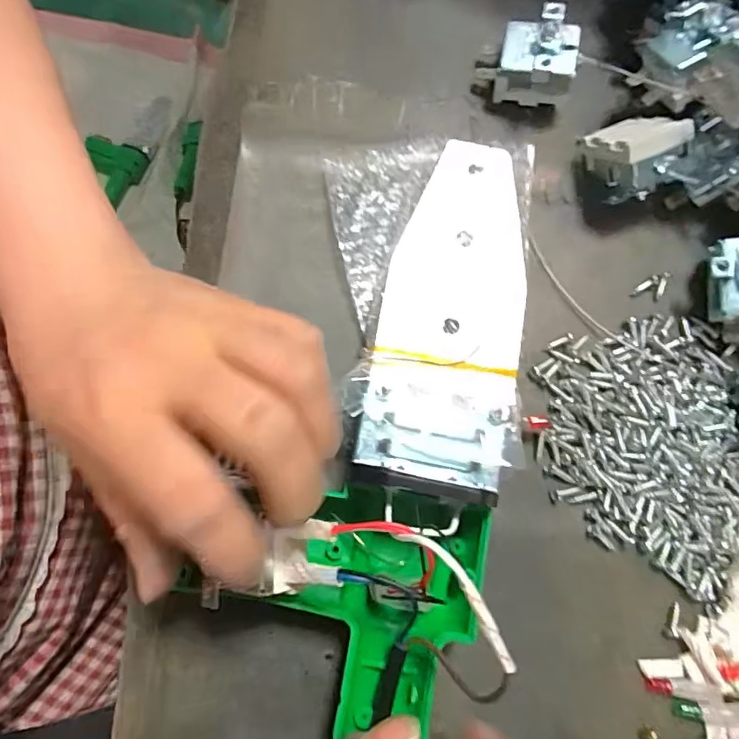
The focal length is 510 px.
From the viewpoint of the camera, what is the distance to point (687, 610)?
0.728ft

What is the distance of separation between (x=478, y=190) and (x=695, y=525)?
6.91 inches

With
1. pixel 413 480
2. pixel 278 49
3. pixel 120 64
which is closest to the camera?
pixel 413 480

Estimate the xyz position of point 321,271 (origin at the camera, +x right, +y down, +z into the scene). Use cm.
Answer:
(-2.3, -4.6, 24.0)

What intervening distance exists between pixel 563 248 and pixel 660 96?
0.08m

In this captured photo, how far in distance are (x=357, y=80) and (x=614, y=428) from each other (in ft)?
0.69

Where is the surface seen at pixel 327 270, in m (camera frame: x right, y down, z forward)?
(-0.020, -0.047, 0.240)

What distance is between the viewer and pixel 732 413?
233mm

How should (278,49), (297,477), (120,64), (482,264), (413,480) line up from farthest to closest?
(120,64) → (278,49) → (482,264) → (413,480) → (297,477)

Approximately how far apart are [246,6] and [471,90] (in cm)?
13.2

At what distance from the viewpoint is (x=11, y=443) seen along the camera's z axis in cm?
22.6

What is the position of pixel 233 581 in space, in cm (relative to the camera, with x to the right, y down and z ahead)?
(-3.8, 6.0, 14.4)

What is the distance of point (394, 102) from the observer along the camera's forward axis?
25.5 centimetres

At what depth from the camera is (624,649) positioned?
21.6 cm

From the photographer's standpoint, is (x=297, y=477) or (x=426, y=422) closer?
(x=297, y=477)

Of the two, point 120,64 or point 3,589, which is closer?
point 3,589

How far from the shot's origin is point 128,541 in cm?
16.9

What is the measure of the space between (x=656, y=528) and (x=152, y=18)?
4.640ft

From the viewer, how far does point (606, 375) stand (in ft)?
0.78

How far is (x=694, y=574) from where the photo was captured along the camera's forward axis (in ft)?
0.72

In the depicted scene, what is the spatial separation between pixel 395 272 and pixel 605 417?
11.5 cm

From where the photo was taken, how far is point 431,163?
0.762 ft

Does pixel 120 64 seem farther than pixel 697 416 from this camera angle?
Yes
